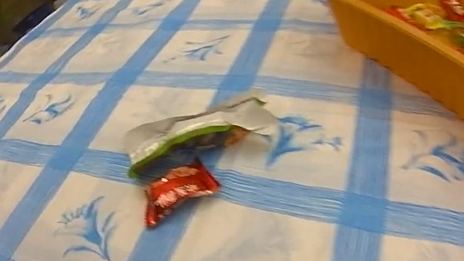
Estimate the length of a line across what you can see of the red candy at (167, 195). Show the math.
Real size ≈ 4.8 cm
Endpoints: (145, 208), (208, 172)
Size in the image = √((208 − 145)² + (208 − 172)²) = 73 px
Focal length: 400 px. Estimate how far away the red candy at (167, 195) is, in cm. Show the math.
Distance from the camera = focal length × real size ÷ size in the image = 400 × 4.8 ÷ 73 = 26.3 cm
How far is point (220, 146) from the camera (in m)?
0.298
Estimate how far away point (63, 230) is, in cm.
28.5
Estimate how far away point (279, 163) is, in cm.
27.6
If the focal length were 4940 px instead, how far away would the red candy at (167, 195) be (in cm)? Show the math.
Distance from the camera = focal length × real size ÷ size in the image = 4940 × 4.8 ÷ 73 = 324.8 cm
